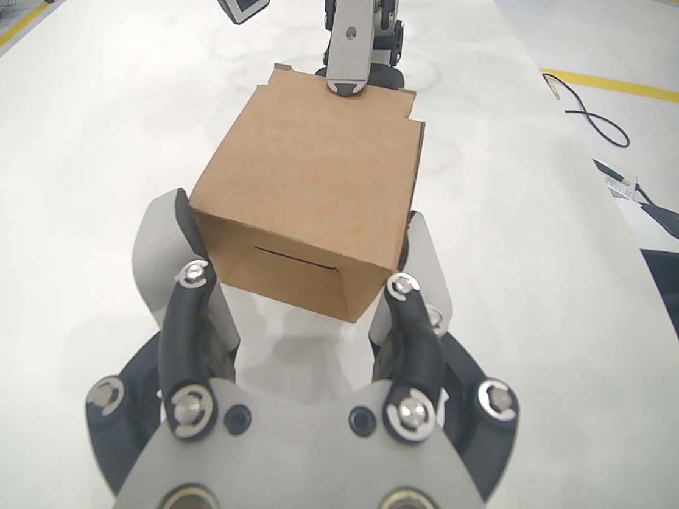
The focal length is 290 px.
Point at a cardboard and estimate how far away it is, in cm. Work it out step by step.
Location: (302, 200)
Edges: (205, 169), (408, 212)
Size in pixels = √((408 - 205)² + (212 - 169)²) = 208 px
Real size ≈ 8.1 cm
Distance from the camera = focal length × real size / size in pixels = 290 × 8.1 / 208 = 11.3 cm
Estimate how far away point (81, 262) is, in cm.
17.6
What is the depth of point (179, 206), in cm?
10.3
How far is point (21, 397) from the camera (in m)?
0.135
